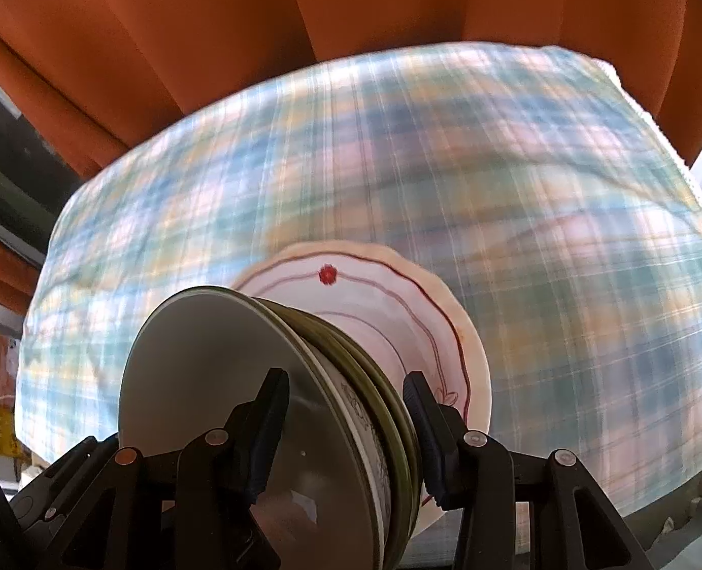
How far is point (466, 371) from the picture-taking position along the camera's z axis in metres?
0.16

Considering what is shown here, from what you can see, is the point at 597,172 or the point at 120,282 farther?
the point at 120,282

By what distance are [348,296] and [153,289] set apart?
0.25 metres

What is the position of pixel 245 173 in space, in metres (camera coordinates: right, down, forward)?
(-0.124, -0.134, 0.342)

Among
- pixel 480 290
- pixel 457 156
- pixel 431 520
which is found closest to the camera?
pixel 431 520

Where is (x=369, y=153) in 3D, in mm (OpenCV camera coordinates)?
(20, -138, 309)

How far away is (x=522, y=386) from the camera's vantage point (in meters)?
0.19

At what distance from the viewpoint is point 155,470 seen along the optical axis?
0.06 meters

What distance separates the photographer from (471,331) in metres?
0.17

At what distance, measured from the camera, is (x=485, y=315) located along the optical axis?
0.707 feet

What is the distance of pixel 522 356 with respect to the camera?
0.20 meters

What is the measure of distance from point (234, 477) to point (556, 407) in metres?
0.21

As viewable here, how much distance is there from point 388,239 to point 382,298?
0.09 m

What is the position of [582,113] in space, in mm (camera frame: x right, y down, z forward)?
(301, -227, 277)

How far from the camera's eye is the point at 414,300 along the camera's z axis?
18.0 cm

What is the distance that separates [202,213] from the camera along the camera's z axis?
0.33 meters

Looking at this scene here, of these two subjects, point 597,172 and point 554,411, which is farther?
point 597,172

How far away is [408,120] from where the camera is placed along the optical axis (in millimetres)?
319

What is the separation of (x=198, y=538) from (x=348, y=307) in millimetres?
168

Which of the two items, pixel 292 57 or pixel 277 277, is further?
pixel 292 57

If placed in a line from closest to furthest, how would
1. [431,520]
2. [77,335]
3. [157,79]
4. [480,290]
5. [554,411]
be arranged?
[431,520], [554,411], [480,290], [77,335], [157,79]

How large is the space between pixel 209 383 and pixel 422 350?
0.12m

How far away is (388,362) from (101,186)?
2.155 feet
